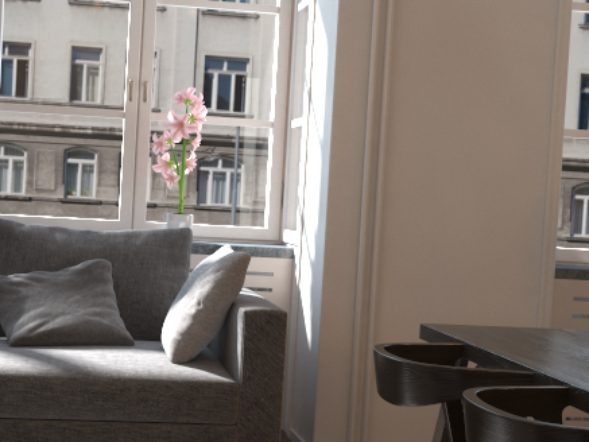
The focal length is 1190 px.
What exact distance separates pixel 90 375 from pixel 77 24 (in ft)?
186

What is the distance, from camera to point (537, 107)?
479 cm

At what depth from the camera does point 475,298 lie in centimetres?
476

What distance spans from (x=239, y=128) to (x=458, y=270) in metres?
53.9

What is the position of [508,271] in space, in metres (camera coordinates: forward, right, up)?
(4.78, 0.85, -0.20)

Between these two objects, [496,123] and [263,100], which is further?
[263,100]

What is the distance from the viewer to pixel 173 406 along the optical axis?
3.97 m

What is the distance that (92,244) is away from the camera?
189 inches

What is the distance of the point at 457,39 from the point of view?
472 centimetres

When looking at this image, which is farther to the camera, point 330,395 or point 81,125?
point 81,125

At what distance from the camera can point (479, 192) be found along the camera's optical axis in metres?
4.75

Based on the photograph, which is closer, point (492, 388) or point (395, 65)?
point (492, 388)

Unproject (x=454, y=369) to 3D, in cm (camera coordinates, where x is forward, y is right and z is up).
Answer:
(273, 37, -34)

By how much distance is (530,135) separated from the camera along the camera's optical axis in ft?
15.7

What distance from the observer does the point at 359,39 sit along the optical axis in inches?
183

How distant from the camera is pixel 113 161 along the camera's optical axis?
58.7m

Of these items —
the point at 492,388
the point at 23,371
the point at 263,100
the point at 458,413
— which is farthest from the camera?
the point at 263,100

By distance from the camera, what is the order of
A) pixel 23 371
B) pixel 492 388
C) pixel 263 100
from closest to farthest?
pixel 492 388 → pixel 23 371 → pixel 263 100

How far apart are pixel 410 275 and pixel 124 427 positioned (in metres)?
1.36

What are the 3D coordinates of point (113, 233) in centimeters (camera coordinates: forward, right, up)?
(487, -74, -5)

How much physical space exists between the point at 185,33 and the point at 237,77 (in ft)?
11.2

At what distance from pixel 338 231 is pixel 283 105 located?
1.09 m

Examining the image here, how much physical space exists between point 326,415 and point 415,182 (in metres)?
0.98
